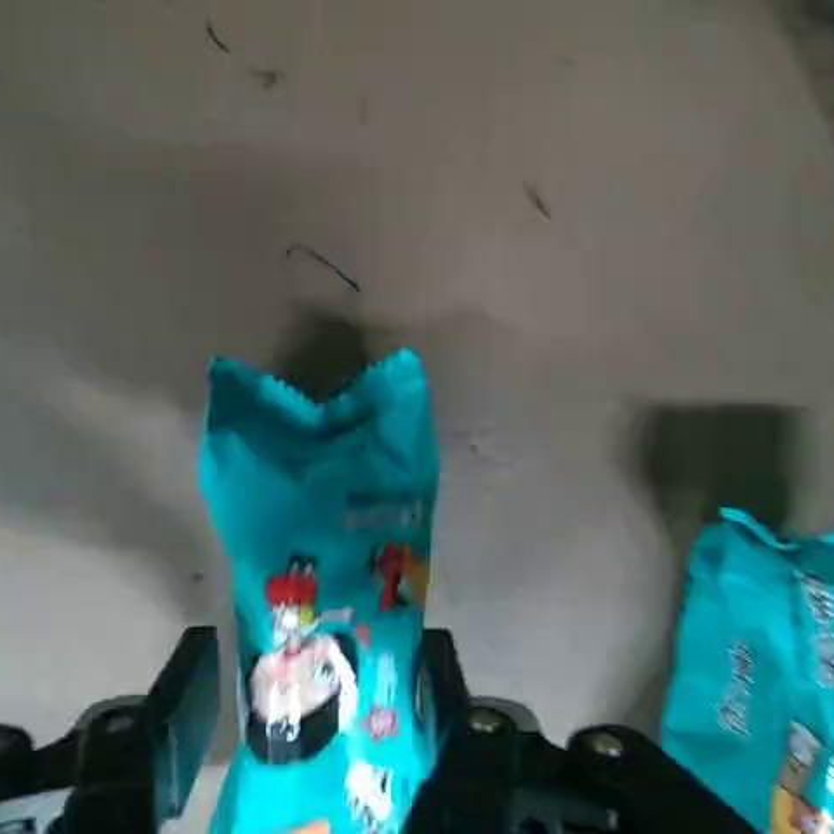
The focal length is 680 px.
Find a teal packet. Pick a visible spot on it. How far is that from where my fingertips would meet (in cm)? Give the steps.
Where the fingertips would meet: pixel (321, 655), depth ≈ 15.6 cm
Teal packet: pixel (318, 490), depth ≈ 13.4 cm
Forward = object depth - fingertip depth = 13.4 - 15.6 = -2.2 cm
Right of the fingertips ≈ 0.1 cm
Down from the fingertips ≈ -4.1 cm
Total distance = √(forward² + right² + down²) = √((-2.2)² + 0.1² + (-4.1)²) = 4.7 cm
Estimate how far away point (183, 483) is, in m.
0.17
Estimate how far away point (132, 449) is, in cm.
16.4
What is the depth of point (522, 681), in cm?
19.0
